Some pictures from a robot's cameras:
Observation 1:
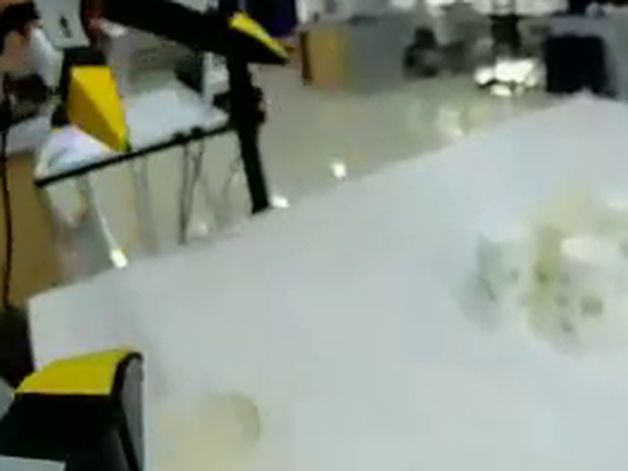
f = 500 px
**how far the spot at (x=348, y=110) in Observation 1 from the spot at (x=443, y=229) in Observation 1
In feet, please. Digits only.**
14.3

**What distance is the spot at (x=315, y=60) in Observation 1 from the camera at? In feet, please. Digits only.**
18.4

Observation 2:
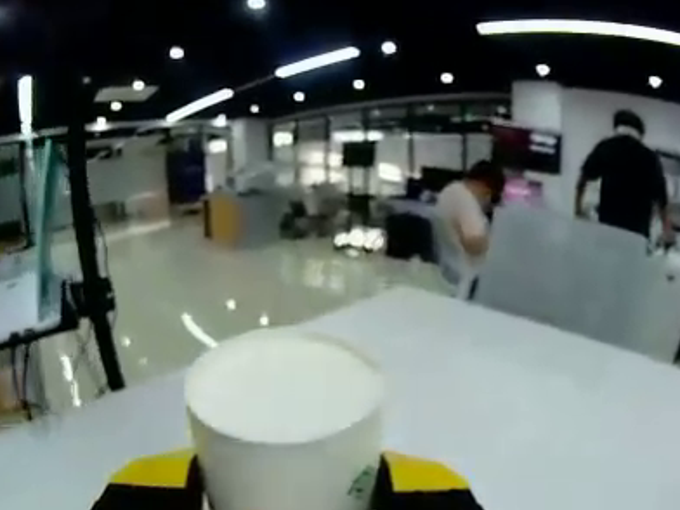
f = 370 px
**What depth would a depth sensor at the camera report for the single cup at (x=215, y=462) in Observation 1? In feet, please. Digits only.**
0.7

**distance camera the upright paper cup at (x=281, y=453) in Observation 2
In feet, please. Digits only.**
0.2

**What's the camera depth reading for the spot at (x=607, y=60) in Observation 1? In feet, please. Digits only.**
11.5

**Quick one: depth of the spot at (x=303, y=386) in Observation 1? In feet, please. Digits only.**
1.3

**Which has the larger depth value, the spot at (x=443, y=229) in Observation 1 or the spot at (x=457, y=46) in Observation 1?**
spot at (x=457, y=46) in Observation 1

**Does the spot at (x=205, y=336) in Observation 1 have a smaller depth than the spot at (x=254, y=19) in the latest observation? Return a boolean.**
True

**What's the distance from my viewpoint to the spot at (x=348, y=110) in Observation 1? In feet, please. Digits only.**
15.7

